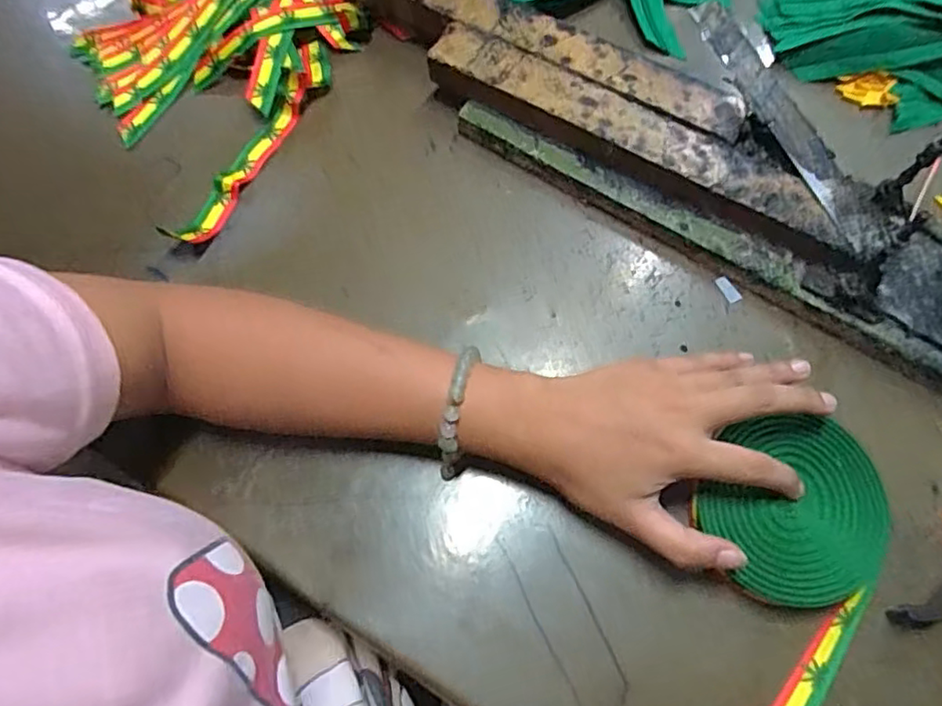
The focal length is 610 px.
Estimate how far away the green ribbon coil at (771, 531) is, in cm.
33.3
